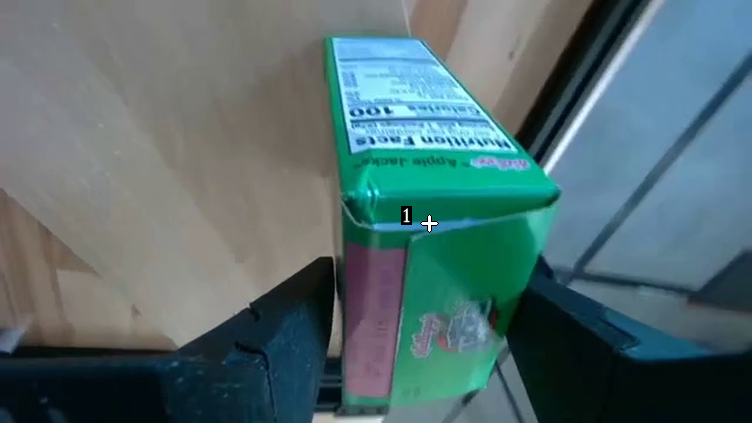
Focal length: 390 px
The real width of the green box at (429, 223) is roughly 1.5in.
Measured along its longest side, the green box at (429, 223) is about 4.0in.
